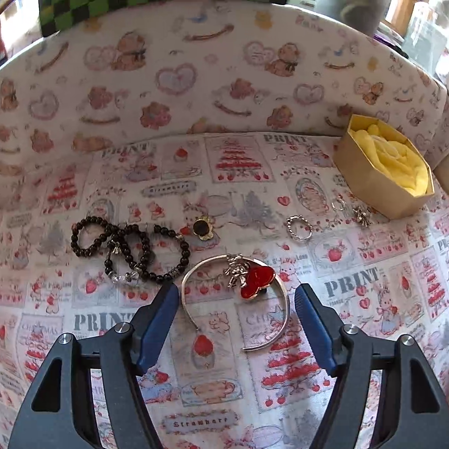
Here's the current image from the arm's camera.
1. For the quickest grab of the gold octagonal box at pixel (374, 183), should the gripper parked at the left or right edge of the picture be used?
right
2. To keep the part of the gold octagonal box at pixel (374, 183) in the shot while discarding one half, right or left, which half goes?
left
